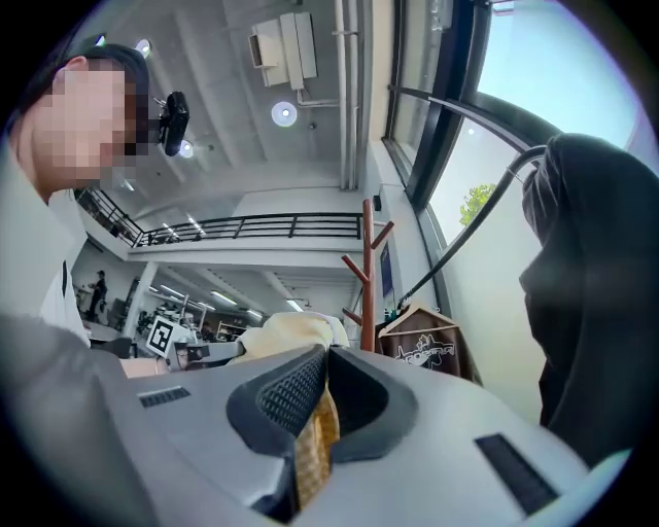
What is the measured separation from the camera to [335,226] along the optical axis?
9.659 ft

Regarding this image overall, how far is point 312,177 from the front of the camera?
3.727 metres

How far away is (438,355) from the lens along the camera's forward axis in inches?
22.15

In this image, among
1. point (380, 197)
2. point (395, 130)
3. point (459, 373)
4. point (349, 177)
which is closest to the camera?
point (459, 373)

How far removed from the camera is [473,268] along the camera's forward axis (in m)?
0.728

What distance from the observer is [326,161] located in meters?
3.870

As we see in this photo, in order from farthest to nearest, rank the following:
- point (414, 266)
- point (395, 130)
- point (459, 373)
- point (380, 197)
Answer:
1. point (395, 130)
2. point (380, 197)
3. point (414, 266)
4. point (459, 373)

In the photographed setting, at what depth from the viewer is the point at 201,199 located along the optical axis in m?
3.938

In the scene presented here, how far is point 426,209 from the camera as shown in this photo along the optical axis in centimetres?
128.2

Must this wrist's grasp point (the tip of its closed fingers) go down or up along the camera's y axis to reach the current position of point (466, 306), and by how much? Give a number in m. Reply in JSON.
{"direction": "down", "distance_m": 0.170}

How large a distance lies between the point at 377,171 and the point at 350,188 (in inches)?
75.78

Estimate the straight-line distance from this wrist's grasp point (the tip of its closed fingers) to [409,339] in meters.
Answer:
0.658

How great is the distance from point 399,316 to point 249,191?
4716 mm

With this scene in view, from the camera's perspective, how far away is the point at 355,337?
1948mm

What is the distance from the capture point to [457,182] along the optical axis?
815 mm

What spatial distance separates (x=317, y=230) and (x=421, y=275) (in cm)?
224.3

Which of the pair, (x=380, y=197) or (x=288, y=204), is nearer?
(x=380, y=197)

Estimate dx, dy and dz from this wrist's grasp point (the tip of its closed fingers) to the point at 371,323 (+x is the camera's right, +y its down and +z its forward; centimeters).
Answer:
(11.0, 7.7, 25.1)

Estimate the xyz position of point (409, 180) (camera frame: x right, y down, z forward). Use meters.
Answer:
(0.811, -0.896, 1.339)

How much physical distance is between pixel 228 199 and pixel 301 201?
8.231 ft

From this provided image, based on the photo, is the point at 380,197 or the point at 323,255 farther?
the point at 323,255

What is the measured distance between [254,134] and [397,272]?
510.9 centimetres

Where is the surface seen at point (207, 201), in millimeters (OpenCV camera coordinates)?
(-3874, -2197, 4017)

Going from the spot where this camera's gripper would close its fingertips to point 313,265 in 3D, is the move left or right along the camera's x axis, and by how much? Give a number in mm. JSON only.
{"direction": "left", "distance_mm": 221}

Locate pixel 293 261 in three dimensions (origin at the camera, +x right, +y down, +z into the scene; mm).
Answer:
(-539, -120, 2391)

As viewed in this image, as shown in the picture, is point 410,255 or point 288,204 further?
point 288,204

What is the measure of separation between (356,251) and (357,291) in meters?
1.374
